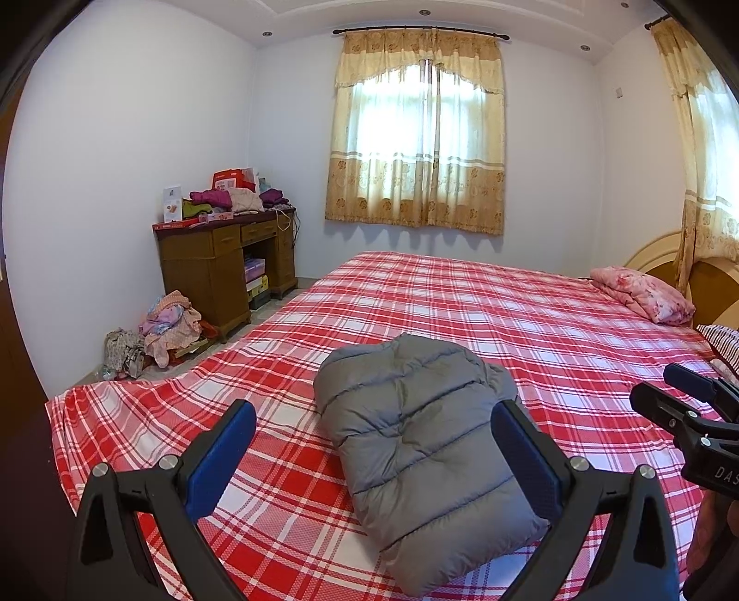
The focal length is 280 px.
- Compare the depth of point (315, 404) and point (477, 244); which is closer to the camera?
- Point (315, 404).
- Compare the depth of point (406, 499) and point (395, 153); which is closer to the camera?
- Point (406, 499).
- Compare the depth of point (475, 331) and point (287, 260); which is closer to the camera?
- Point (475, 331).
